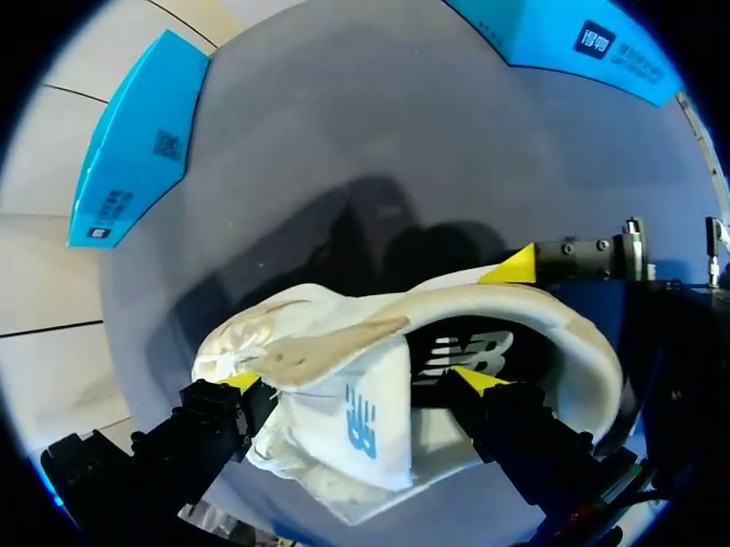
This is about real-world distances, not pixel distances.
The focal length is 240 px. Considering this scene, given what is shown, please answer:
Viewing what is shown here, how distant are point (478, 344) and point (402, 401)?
0.225 ft

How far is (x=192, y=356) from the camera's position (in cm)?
23.8

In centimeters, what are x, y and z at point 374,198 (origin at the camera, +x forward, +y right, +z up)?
(17.5, 0.9, 6.1)

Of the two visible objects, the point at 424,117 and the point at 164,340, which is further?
the point at 164,340

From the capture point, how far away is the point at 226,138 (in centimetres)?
21.5

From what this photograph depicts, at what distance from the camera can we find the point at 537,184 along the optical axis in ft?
0.466

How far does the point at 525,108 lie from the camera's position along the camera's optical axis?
0.138 meters

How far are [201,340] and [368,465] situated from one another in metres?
0.249

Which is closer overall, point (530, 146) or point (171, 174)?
point (530, 146)

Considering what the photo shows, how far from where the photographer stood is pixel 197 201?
22.6 centimetres

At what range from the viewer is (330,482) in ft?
0.269

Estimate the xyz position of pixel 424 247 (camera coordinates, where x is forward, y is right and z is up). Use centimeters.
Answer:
(16.8, 4.4, 2.2)

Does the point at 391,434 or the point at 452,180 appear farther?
the point at 452,180

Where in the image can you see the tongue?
[342, 400]

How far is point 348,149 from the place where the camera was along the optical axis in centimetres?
17.9

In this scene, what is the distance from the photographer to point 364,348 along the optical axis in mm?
76

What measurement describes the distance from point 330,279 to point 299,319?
0.198 feet

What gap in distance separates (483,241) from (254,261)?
0.191 metres
